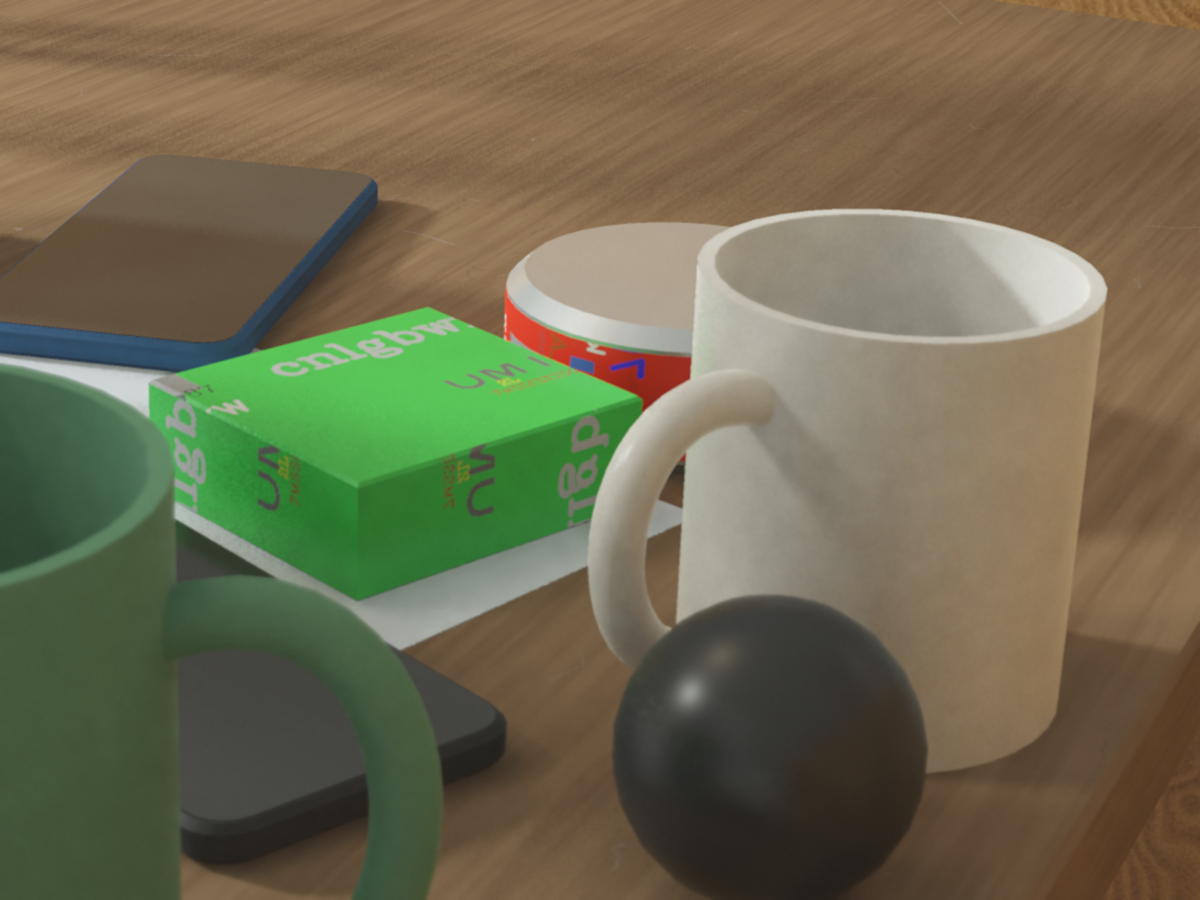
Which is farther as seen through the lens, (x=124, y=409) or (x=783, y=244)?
(x=783, y=244)

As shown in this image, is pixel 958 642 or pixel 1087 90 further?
pixel 1087 90

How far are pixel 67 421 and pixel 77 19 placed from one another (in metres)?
0.625

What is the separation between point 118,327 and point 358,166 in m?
0.176

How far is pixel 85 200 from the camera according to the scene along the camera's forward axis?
803 mm

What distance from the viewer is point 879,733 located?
44.4cm

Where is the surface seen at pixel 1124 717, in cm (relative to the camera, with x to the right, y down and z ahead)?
(10.0, 5.1, 53.7)

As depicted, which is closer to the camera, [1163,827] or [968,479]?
[968,479]

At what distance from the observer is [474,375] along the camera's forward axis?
0.615m

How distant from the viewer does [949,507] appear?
1.616 ft

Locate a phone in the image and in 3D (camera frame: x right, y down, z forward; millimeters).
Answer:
(180, 262), at (-109, -49, 731)

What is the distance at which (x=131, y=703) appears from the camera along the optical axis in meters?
0.361

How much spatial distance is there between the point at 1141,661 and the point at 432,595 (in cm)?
14.3

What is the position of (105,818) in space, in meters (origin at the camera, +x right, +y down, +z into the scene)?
(-0.064, 0.047, 0.361)

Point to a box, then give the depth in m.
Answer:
(390, 448), 0.575 m

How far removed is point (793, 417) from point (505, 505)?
4.41 inches

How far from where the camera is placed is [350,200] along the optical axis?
2.580ft

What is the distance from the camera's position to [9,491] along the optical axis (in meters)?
0.407

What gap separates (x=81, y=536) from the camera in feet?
1.321
